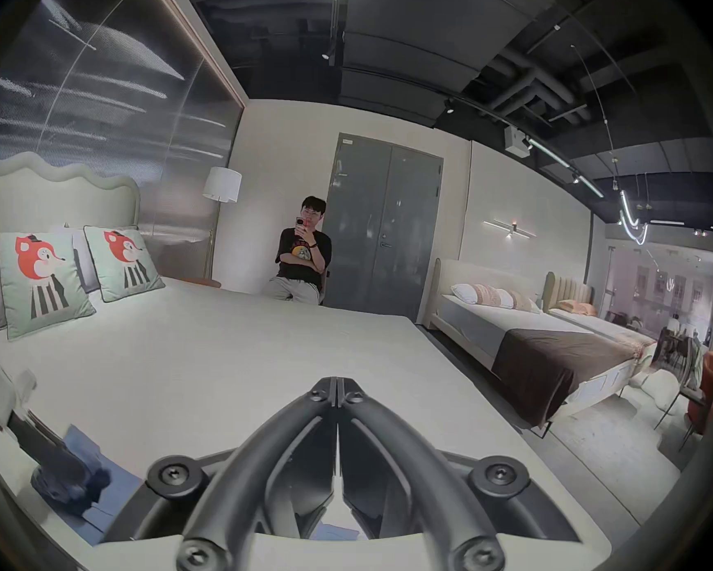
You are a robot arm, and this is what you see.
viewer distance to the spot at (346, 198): 2730 mm
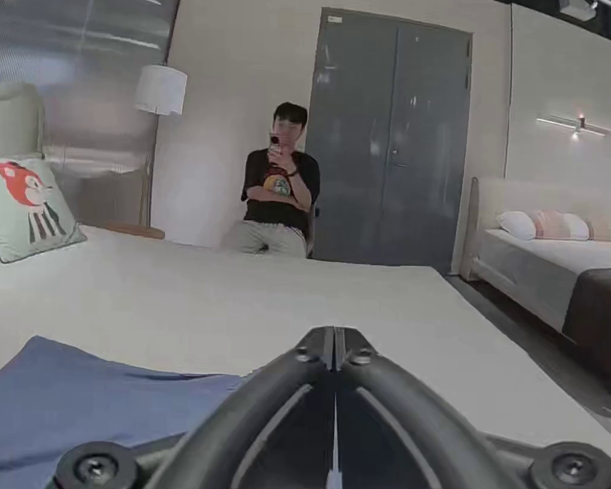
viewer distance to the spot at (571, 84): 2507 mm
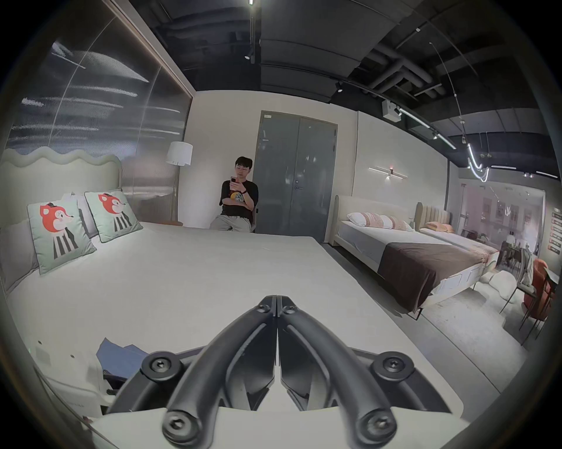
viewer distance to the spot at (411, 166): 2999 mm
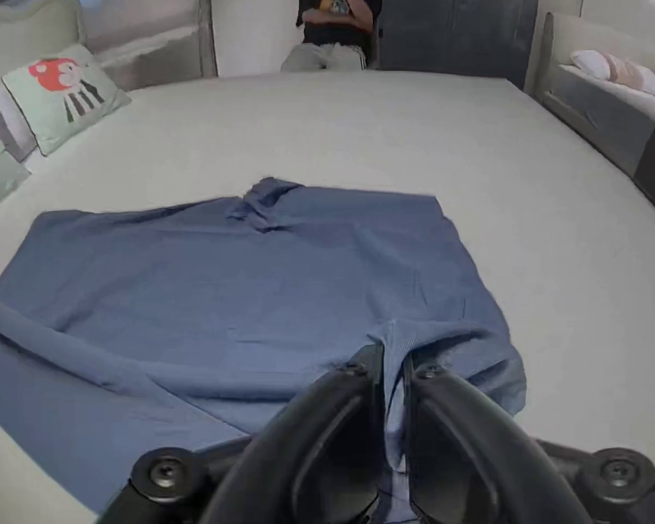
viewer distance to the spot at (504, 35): 1752 mm
